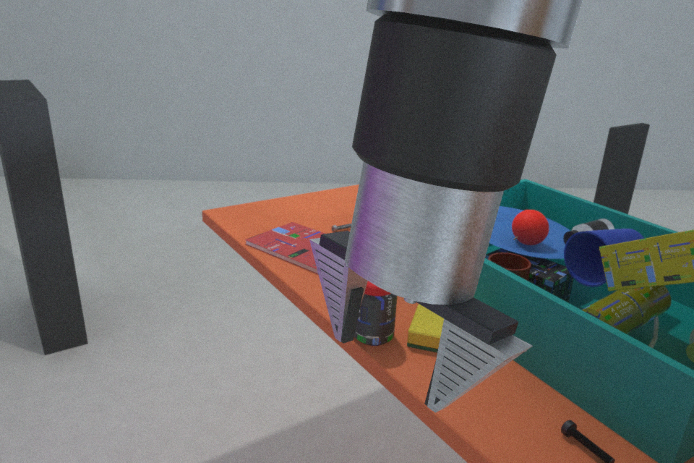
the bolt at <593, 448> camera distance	24.1in
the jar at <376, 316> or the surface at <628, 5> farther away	the surface at <628, 5>
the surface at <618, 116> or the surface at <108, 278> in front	the surface at <108, 278>
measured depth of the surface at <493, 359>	7.6in
